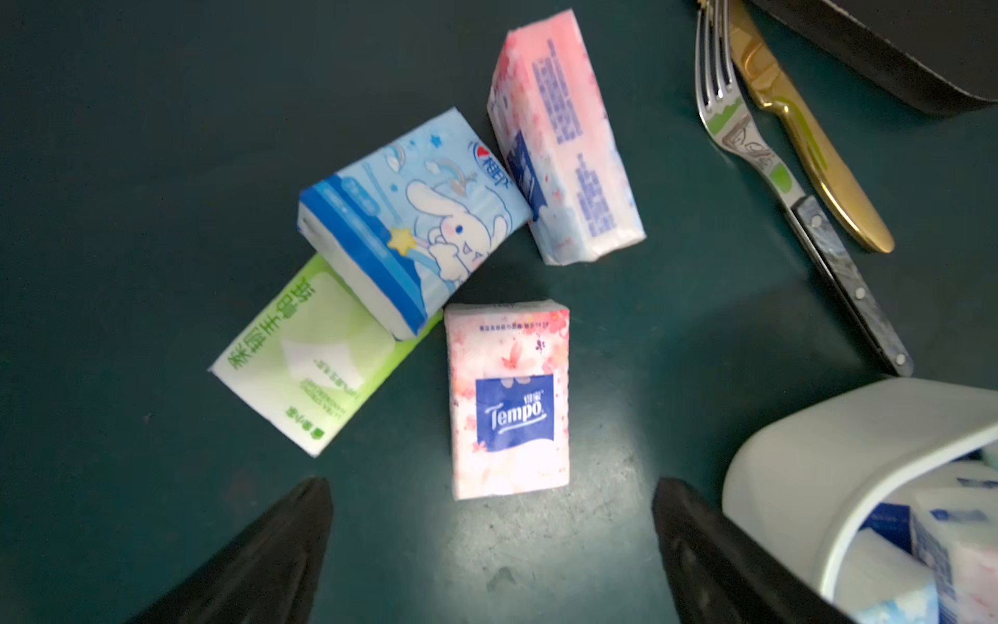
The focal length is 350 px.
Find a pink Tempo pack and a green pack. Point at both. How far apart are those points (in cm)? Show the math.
Pink Tempo pack: at (507, 400), depth ~ 12.8 cm
Green pack: at (307, 355), depth ~ 13.1 cm
Gap in the image plane ~ 7.6 cm
Depth gap = 13.1 - 12.8 = 0.3 cm
Straight-line distance = sqrt(gap in the image plane**2 + depth gap**2) = sqrt(7.6**2 + 0.3**2) = 7.6 cm
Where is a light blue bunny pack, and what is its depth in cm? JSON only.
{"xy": [416, 225], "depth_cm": 11.7}
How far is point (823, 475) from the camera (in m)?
0.139
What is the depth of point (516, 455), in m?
0.131
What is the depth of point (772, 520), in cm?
14.6
